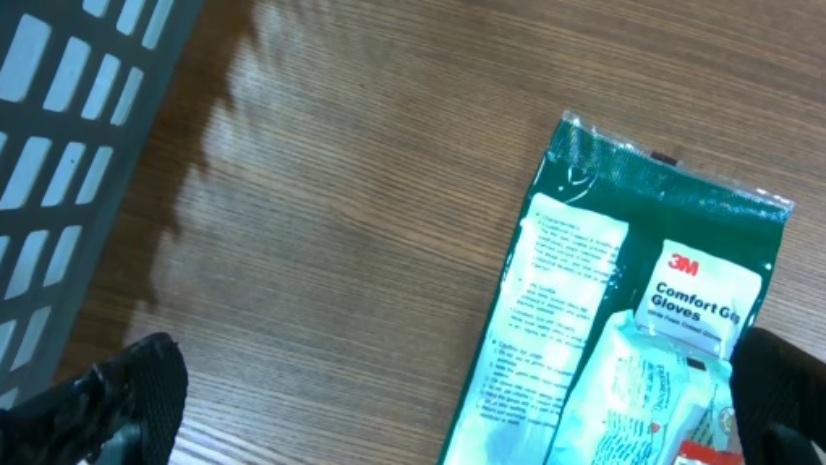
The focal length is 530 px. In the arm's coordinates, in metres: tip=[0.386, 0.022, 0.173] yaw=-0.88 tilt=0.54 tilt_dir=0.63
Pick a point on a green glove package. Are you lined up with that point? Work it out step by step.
Green glove package: at (640, 263)
Spot straight below the gripper: (444, 269)
Error right in the picture ≈ 0.100 m
Error up in the picture ≈ 0.004 m
Picture right, in the arm's axes = (cos(yaw), sin(yaw)) = (cos(-0.88), sin(-0.88)) = (0.637, -0.771)
Picture up, in the arm's axes = (-sin(yaw), cos(yaw)) = (0.771, 0.637)
Move = error right * picture right + error up * picture up = 0.100 * (0.637, -0.771) + 0.004 * (0.771, 0.637) = (0.067, -0.075) m
New position = tip + move = (0.386, 0.022) + (0.067, -0.075) = (0.453, -0.053) m
Distance to move = sqrt(0.067^2 + (-0.075)^2) = 0.101 m
Lined up (within 0.02 m)? 0.101 >= 0.02, so no
